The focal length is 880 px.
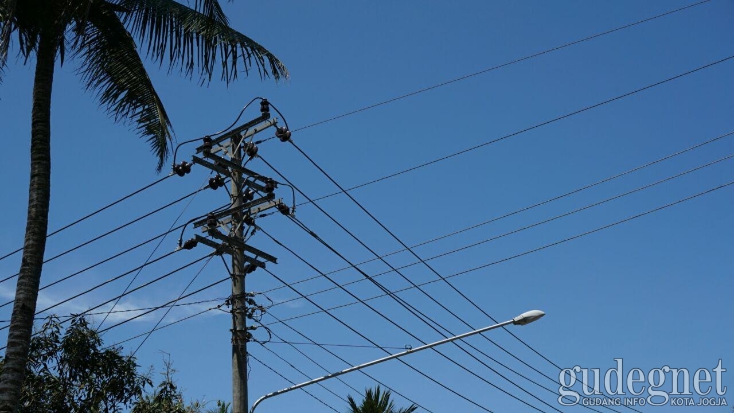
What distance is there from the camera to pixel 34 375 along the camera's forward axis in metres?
20.6

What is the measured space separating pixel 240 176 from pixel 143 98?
11.4 feet

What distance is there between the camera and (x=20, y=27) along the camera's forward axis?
17078 millimetres

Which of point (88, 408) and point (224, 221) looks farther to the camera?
point (88, 408)

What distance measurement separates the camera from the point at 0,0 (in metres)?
16.4

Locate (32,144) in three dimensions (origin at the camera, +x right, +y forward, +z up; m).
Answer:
(-6.34, 16.72, 1.18)

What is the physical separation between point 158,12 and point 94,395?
9236 millimetres

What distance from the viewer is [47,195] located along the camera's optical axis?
16.3m

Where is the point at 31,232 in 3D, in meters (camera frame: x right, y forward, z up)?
(-6.01, 15.84, -0.47)

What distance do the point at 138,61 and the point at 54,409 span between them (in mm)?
8329

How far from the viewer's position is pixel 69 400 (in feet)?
68.1

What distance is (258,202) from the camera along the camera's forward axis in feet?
55.6

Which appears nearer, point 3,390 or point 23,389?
point 3,390

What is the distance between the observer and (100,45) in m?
18.5

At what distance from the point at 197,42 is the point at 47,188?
4.25m

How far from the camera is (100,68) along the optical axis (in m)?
18.7

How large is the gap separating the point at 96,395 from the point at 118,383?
0.60m

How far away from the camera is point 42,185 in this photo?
16.3 metres

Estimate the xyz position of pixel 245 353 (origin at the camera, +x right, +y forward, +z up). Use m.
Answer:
(-2.17, 15.75, -2.61)

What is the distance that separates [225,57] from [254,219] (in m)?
3.49

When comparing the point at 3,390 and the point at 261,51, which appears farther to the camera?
the point at 261,51
